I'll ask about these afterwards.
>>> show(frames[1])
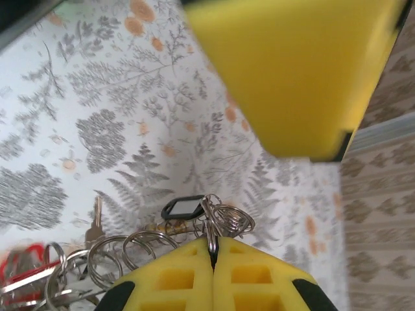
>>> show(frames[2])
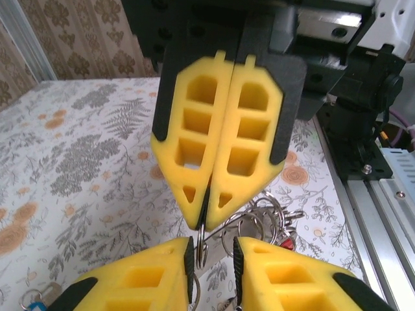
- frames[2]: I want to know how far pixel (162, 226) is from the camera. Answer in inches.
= 12.8
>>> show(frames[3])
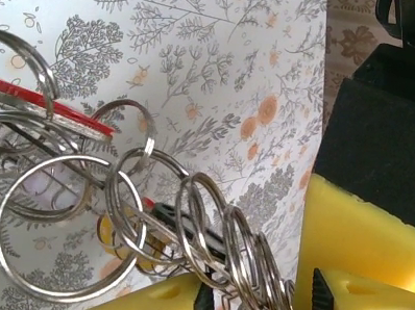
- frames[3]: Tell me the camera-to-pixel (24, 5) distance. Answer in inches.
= 10.4
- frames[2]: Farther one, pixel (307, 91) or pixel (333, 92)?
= pixel (333, 92)
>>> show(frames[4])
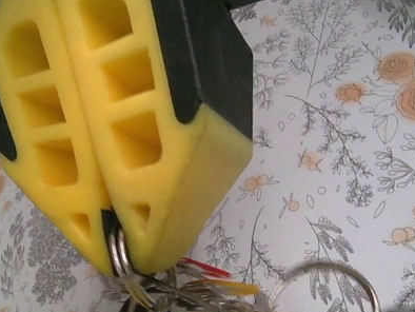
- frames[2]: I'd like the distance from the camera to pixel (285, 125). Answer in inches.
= 3.6
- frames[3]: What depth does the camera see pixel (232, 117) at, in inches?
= 18.2
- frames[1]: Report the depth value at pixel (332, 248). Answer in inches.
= 21.8
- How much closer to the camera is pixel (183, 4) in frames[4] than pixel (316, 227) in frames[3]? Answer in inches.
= 0.9
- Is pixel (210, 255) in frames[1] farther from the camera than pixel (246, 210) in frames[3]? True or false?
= False
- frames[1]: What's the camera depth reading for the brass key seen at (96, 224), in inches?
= 9.6
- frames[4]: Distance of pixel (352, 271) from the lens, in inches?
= 10.2
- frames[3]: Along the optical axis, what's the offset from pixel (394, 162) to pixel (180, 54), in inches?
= 11.0
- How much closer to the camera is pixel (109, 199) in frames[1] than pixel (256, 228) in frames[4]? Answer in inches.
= 2.0
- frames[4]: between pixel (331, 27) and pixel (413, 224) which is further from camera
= pixel (331, 27)
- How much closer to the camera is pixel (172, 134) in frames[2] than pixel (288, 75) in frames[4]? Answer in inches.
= 11.4
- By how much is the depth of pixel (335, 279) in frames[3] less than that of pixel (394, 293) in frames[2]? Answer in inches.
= 6.4
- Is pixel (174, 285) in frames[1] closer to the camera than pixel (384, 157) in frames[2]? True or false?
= True
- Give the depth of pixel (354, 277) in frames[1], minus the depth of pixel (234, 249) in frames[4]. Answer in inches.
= 11.0
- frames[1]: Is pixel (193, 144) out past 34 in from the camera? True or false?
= False
